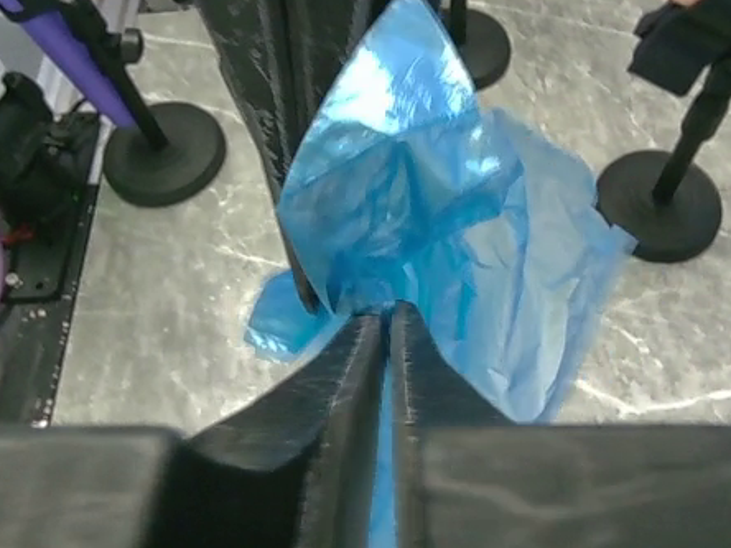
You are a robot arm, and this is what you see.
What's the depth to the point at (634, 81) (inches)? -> approx. 24.3 inches
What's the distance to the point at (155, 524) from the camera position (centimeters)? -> approx. 3.3 centimeters
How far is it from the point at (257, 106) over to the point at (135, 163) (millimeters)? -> approx. 523 millimeters
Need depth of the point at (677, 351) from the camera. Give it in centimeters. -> approx. 49.5 centimeters
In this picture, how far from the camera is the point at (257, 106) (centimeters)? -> approx. 12.4 centimeters
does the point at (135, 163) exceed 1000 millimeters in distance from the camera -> no
